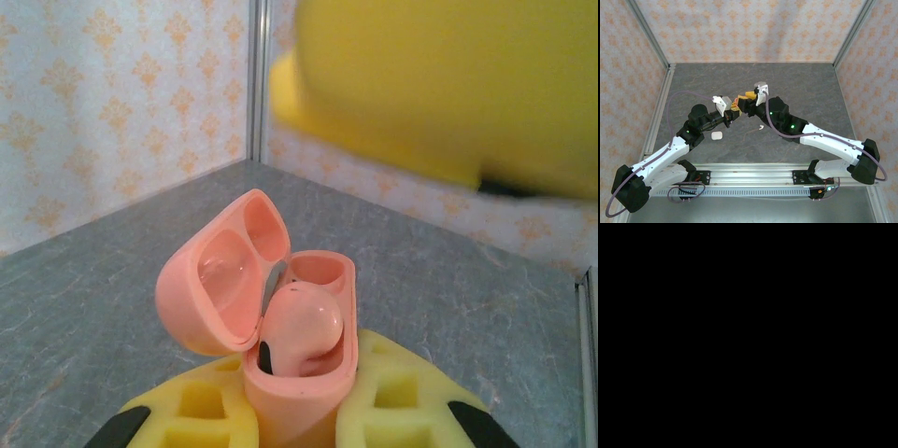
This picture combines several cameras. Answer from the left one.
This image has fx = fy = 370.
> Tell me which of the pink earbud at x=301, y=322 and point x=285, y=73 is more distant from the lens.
Point x=285, y=73.
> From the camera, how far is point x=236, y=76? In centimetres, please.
Approximately 80.8 cm.
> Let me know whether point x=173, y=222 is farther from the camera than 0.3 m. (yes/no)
Yes.
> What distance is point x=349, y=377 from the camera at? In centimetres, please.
Approximately 6.2 cm.
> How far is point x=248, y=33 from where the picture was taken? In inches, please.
Approximately 31.1 in.
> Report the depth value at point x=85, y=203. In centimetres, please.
Approximately 60.9 cm.
